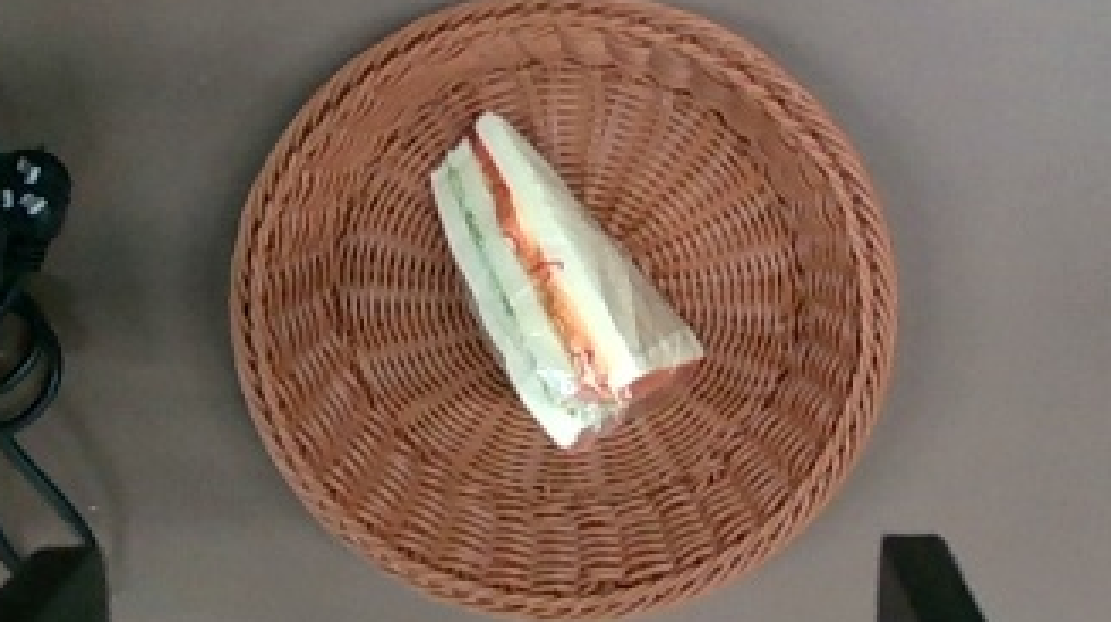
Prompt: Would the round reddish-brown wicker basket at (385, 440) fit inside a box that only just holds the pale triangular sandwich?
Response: no

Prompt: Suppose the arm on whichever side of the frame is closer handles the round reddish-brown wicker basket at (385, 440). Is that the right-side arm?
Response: no

